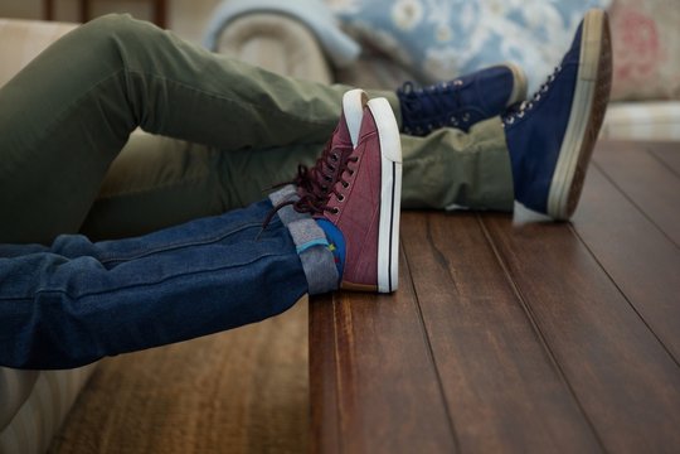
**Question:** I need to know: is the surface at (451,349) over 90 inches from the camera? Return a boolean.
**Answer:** false

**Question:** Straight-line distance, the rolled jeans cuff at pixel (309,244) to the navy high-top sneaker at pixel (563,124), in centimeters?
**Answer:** 41.2 centimeters

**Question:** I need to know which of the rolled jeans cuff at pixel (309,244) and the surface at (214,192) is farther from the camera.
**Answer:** the surface at (214,192)

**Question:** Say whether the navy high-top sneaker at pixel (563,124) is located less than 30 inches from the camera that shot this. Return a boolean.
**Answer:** false

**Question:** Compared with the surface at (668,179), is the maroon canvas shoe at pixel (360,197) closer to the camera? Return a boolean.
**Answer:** true

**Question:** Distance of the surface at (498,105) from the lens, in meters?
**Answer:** 1.730 meters

